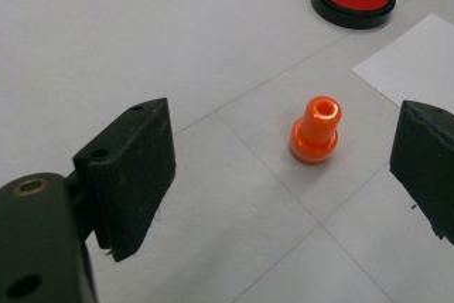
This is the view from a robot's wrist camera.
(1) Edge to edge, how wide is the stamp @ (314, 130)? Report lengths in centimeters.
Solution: Somewhere near 2.5 centimeters.
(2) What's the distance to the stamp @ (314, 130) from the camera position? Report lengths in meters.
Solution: Roughly 0.158 meters from the viewpoint.
